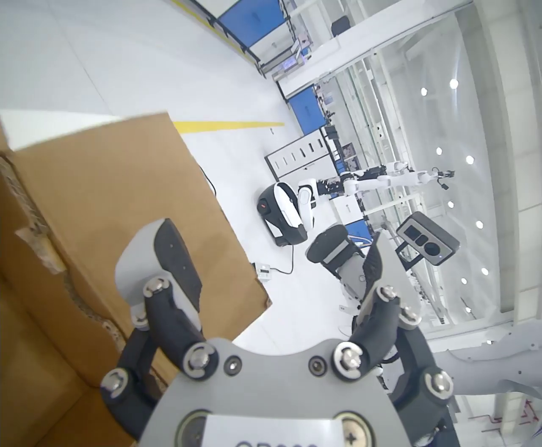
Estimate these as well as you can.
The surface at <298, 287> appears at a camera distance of 245.6 cm.
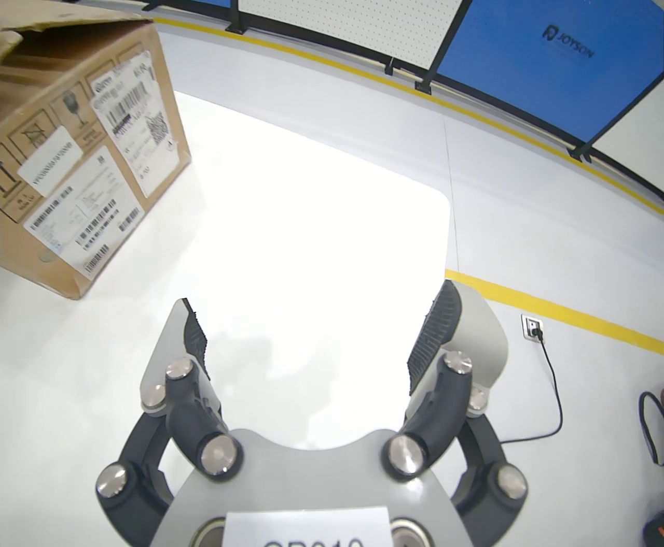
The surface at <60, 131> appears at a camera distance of 17.2 cm.
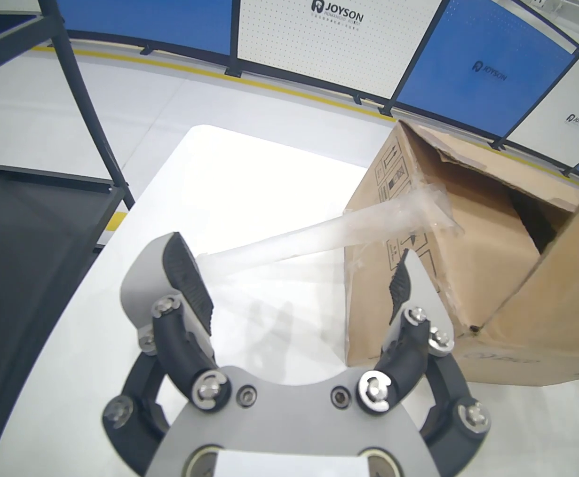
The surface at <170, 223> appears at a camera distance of 30.1 cm.
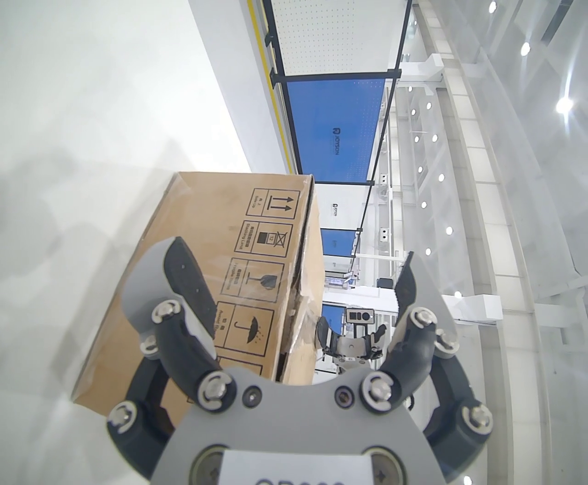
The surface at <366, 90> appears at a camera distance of 195.9 cm.
